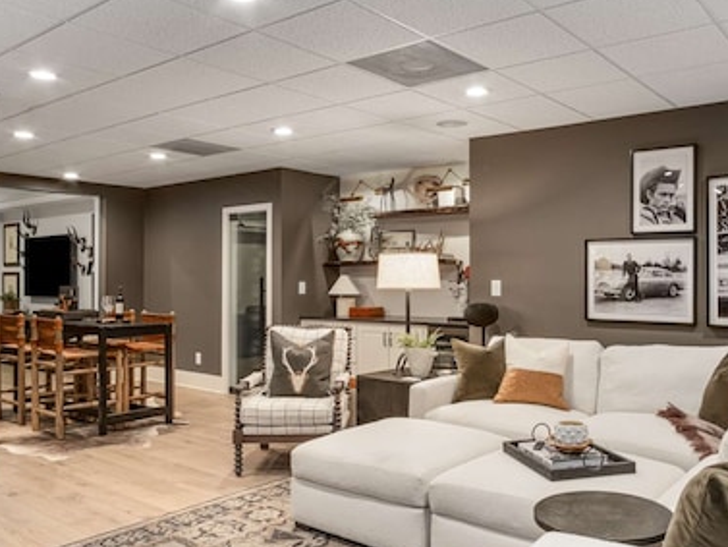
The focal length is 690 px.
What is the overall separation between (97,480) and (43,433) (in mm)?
1639

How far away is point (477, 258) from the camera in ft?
17.9

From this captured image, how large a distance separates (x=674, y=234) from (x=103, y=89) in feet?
12.2

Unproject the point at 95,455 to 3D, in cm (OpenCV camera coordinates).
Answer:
(-190, 130, 508)

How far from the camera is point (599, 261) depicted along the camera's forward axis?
4765 millimetres

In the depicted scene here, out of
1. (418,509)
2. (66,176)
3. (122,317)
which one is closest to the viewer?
(418,509)

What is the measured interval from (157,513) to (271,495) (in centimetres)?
62

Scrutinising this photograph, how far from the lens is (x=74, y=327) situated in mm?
6068

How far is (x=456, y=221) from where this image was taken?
6.41 m

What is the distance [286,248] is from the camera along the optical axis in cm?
708

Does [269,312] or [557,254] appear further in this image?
[269,312]

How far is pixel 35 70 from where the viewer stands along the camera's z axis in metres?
3.92

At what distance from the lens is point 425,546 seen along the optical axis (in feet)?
9.71

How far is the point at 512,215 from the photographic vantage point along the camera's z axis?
526 centimetres

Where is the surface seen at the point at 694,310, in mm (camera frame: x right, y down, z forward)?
(2171, 241, 4339)

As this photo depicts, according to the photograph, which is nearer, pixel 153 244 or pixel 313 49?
pixel 313 49

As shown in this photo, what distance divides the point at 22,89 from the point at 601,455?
3893 mm

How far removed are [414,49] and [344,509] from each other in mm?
2259

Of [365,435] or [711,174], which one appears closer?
[365,435]

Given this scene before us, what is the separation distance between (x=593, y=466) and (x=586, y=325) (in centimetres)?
223

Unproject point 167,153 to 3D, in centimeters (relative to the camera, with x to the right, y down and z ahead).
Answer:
(-176, -108, 637)

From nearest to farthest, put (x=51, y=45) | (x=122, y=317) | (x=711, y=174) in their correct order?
(x=51, y=45) < (x=711, y=174) < (x=122, y=317)

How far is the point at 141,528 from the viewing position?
3.54 meters
